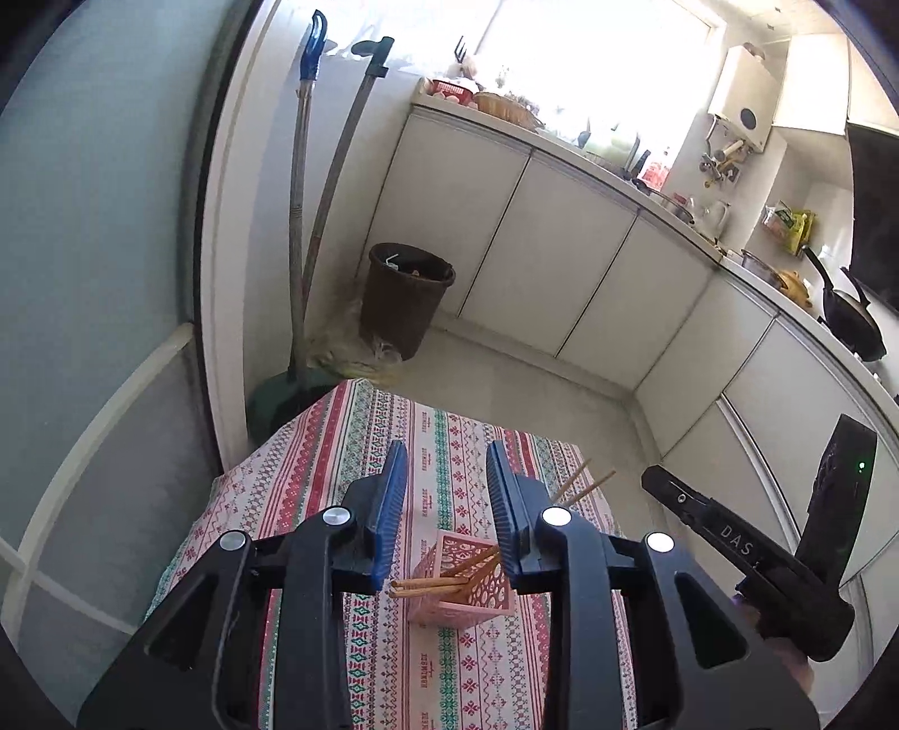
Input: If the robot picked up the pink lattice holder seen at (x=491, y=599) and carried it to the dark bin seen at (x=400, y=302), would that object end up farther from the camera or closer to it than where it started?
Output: Farther.
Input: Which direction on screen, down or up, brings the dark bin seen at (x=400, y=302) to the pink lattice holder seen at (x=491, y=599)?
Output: Down.
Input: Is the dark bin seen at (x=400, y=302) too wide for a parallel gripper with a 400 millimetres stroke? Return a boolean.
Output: False
